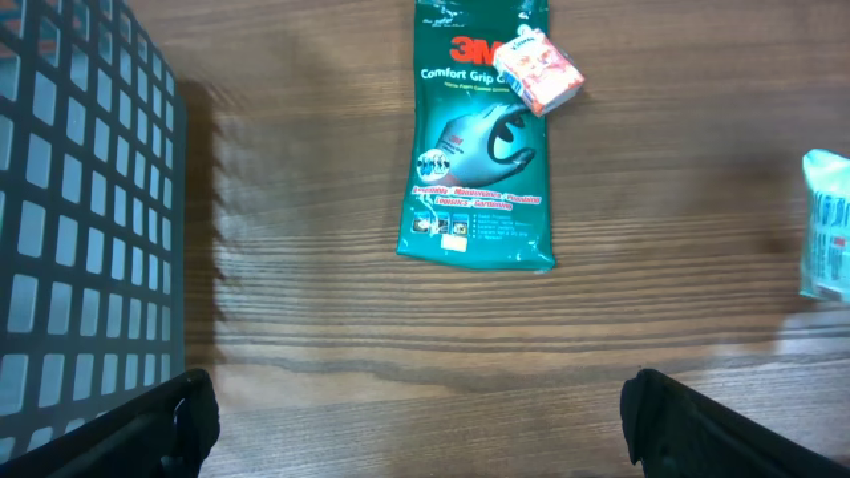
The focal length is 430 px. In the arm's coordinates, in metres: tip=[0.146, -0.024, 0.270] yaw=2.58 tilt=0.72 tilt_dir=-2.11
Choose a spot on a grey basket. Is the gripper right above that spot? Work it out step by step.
Grey basket: at (93, 112)
Where the gripper would land: (428, 366)
Gap right in the image ~ -0.209 m
Gap up in the image ~ 0.151 m
Image right, in the arm's axes = (cos(yaw), sin(yaw)) = (cos(2.58), sin(2.58)) = (-0.846, 0.533)
Image up, in the arm's axes = (-sin(yaw), cos(yaw)) = (-0.533, -0.846)
Move = gap right * image right + gap up * image up = -0.209 * (-0.846, 0.533) + 0.151 * (-0.533, -0.846) = (0.096, -0.239) m
Target = tip + move = (0.146, -0.024) + (0.096, -0.239) = (0.242, -0.263) m
Distance to move = sqrt(0.096**2 + (-0.239)**2) = 0.258 m
Lined up (within 0.02 m)? 0.258 >= 0.02, so no
